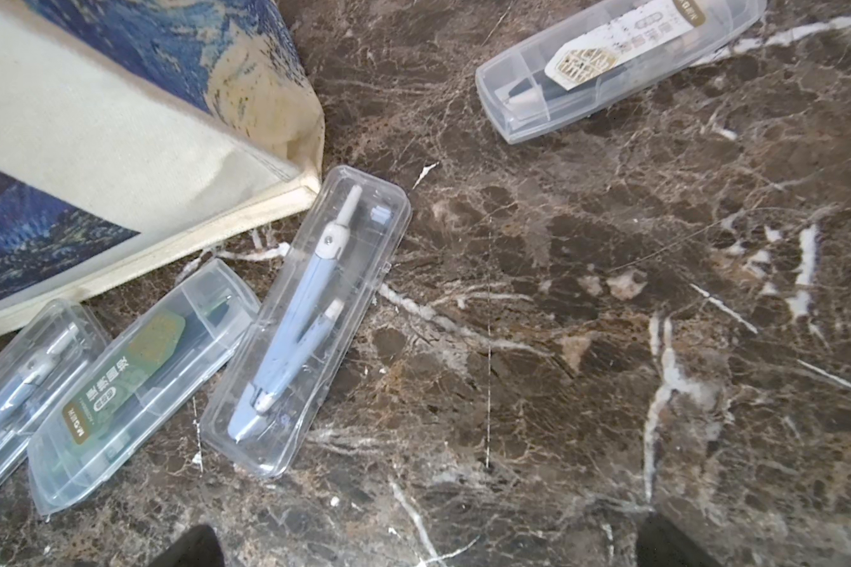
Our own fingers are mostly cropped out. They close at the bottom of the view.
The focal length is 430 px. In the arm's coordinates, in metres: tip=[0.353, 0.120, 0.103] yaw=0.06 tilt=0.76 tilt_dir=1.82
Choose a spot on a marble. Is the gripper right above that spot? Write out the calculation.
Marble: pixel (705, 307)
Going straight down, the gripper lands at: (468, 491)
Error right in the picture ≈ 0.103 m
Error up in the picture ≈ 0.071 m
Picture right, in the arm's axes = (cos(yaw), sin(yaw)) = (cos(0.06), sin(0.06)) = (0.998, 0.060)
Picture up, in the arm's axes = (-sin(yaw), cos(yaw)) = (-0.060, 0.998)
Move = error right * picture right + error up * picture up = 0.103 * (0.998, 0.060) + 0.071 * (-0.060, 0.998) = (0.099, 0.077) m
Target = tip + move = (0.353, 0.120) + (0.099, 0.077) = (0.452, 0.197) m
Distance to move = sqrt(0.099^2 + 0.077^2) = 0.125 m
Lined up (within 0.02 m)? 0.125 >= 0.02, so no
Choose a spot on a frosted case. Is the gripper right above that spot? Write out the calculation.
Frosted case: pixel (177, 344)
Going straight down, the gripper lands at: (468, 491)
Error right in the picture ≈ -0.138 m
Error up in the picture ≈ 0.060 m
Picture right, in the arm's axes = (cos(yaw), sin(yaw)) = (cos(0.06), sin(0.06)) = (0.998, 0.060)
Picture up, in the arm's axes = (-sin(yaw), cos(yaw)) = (-0.060, 0.998)
Move = error right * picture right + error up * picture up = -0.138 * (0.998, 0.060) + 0.060 * (-0.060, 0.998) = (-0.141, 0.052) m
Target = tip + move = (0.353, 0.120) + (-0.141, 0.052) = (0.212, 0.172) m
Distance to move = sqrt((-0.141)^2 + 0.052^2) = 0.150 m
Lined up (within 0.02 m)? 0.150 >= 0.02, so no
